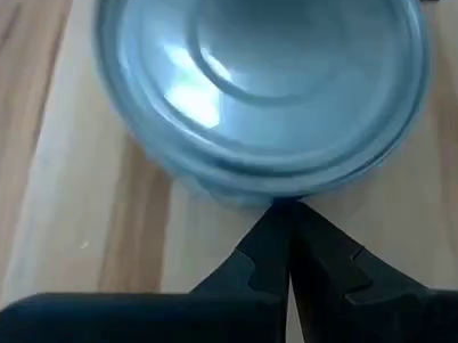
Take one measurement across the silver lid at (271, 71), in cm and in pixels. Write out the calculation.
Physical size ≈ 7.9 cm
Opposite edges: (104, 71), (426, 71)
Apparent size = 426 − 104 = 322 px
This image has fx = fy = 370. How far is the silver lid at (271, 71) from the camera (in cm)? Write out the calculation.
Distance from the camera = focal length × physical size / apparent size = 370 × 7.9 / 322 = 9.1 cm
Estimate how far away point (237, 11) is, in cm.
9.3
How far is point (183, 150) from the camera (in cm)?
8.7
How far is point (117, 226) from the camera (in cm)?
11.1
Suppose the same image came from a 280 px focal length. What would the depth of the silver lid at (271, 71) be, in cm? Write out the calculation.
Distance from the camera = focal length × physical size / apparent size = 280 × 7.9 / 322 = 6.9 cm
